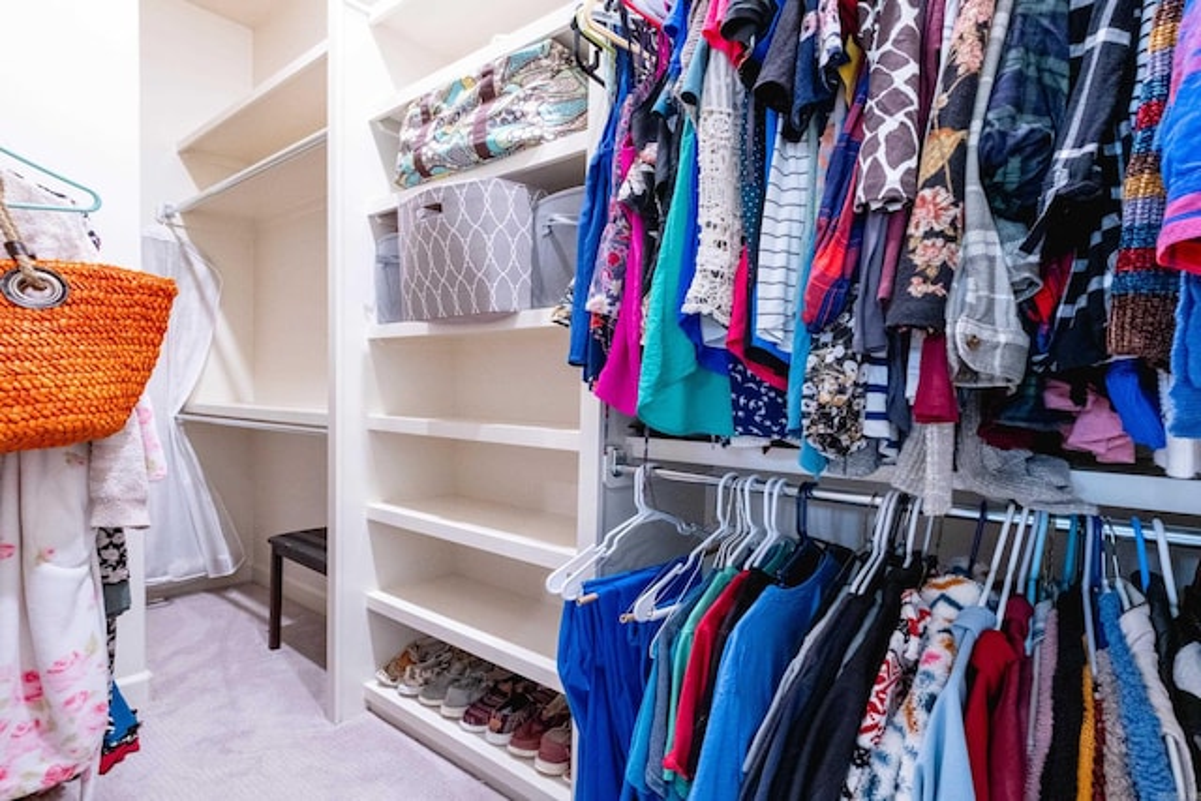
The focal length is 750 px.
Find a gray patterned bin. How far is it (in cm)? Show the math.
Pixel: (466, 250)
Endpoints: (406, 317), (522, 184)
Span in pixels = √((522 - 406)² + (317 - 184)²) = 176 px
Actual span ≈ 43.0 cm
Depth = focal length × actual span / span in pixels = 750 × 43.0 / 176 = 183.2 cm
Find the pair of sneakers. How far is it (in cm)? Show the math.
Pixel: (458, 685)
Endpoints: (428, 706), (492, 664)
Span in pixels = √((492 - 428)² + (706 - 664)²) = 77 px
Actual span ≈ 21.2 cm
Depth = focal length × actual span / span in pixels = 750 × 21.2 / 77 = 206.5 cm
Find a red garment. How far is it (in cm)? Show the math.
Pixel: (699, 680)
Endpoints: (672, 770), (740, 573)
Span in pixels = √((740 - 672)² + (770 - 573)²) = 208 px
Actual span ≈ 34.1 cm
Depth = focal length × actual span / span in pixels = 750 × 34.1 / 208 = 123.0 cm
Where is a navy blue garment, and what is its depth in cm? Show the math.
Pixel: (593, 224)
Endpoints: (571, 362), (620, 51)
Span in pixels = √((620 - 571)² + (362 - 51)²) = 315 px
Actual span ≈ 63.9 cm
Depth = focal length × actual span / span in pixels = 750 × 63.9 / 315 = 152.1 cm
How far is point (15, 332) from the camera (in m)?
1.26
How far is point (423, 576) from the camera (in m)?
2.38
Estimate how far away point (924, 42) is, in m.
1.10
